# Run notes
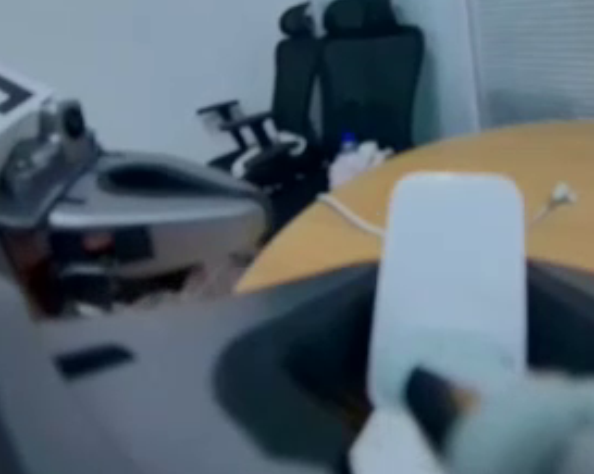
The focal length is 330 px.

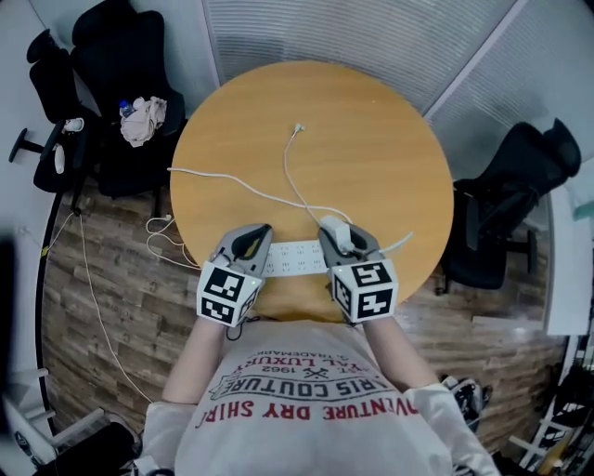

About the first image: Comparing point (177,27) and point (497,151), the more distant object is point (177,27).
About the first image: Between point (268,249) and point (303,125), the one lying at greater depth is point (303,125).
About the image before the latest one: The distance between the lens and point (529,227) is 388 mm.
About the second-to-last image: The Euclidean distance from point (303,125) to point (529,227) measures 1309 mm.
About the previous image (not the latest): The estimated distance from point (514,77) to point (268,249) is 783 mm.
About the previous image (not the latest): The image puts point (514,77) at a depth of 701 mm.
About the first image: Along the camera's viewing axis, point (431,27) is 880 mm out.
